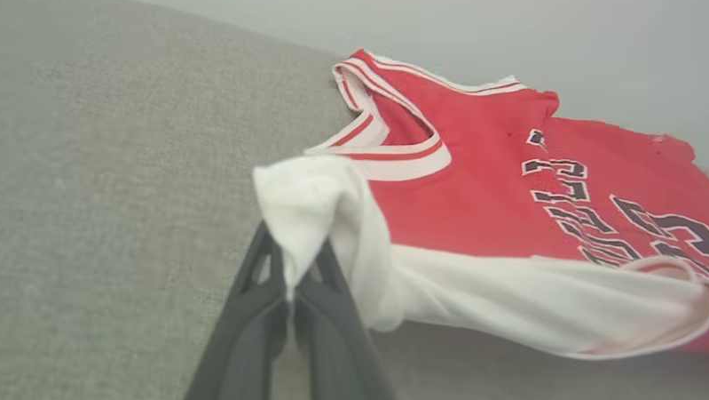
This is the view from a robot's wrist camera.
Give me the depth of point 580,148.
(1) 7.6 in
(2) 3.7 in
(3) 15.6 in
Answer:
3
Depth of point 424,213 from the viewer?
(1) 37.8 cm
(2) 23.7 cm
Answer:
2
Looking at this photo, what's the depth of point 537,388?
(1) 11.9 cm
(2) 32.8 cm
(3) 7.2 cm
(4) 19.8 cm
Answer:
4
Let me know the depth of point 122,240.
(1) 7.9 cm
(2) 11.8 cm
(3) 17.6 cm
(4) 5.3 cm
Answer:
3
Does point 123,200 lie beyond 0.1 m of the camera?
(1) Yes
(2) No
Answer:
1
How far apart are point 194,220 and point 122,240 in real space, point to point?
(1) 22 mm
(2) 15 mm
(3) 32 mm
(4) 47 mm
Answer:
3
